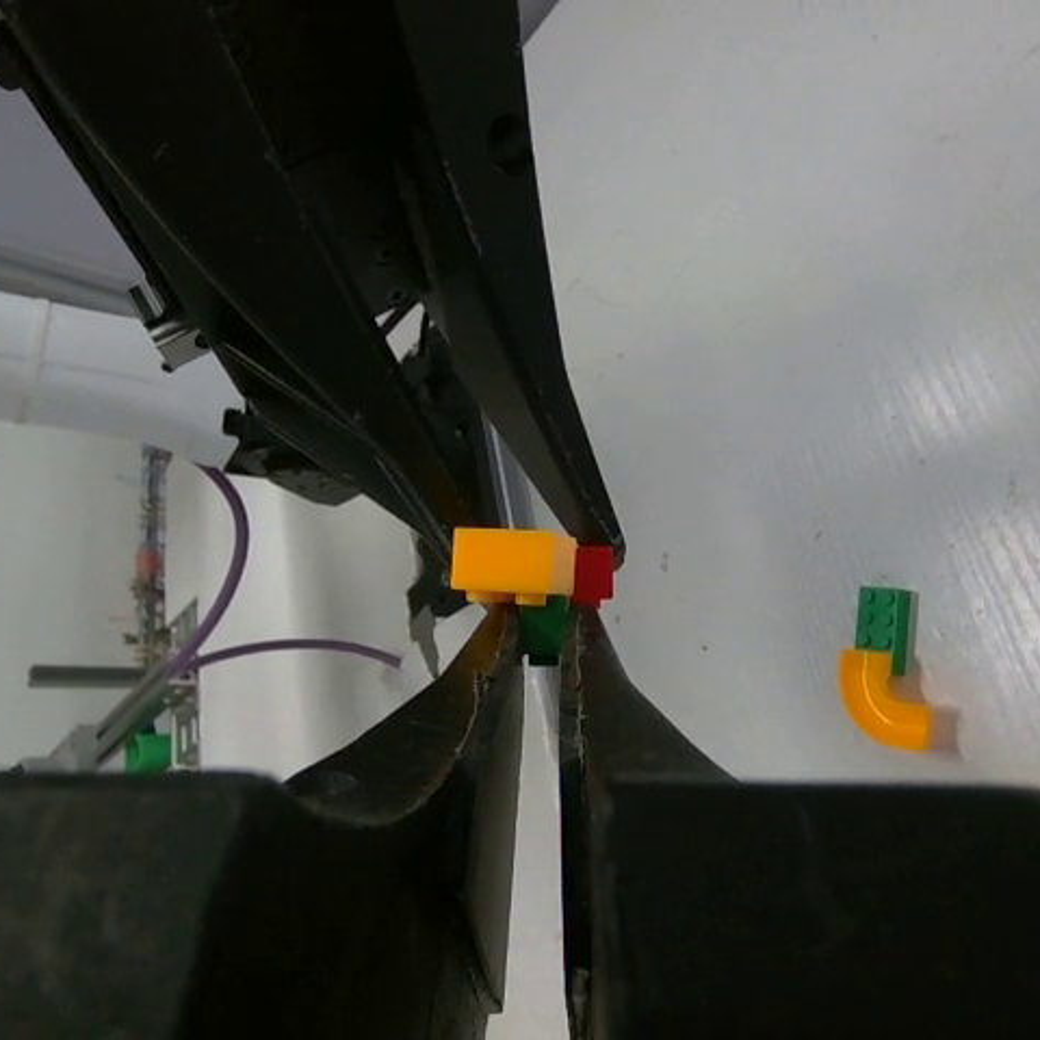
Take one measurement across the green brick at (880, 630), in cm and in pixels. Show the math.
Actual size ≈ 2.0 cm
Edge pixels: (857, 630), (913, 632)
Apparent size = √((913 − 857)² + (632 − 630)²) = 56 px
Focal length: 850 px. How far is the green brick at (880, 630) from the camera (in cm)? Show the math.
Distance = focal length × actual size ÷ apparent size = 850 × 2.0 ÷ 56 = 30.4 cm
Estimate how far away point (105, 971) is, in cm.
2.9
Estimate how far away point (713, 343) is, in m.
0.407
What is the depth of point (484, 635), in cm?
12.4
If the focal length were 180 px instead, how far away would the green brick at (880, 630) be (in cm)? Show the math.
Distance = focal length × actual size ÷ apparent size = 180 × 2.0 ÷ 56 = 6.4 cm
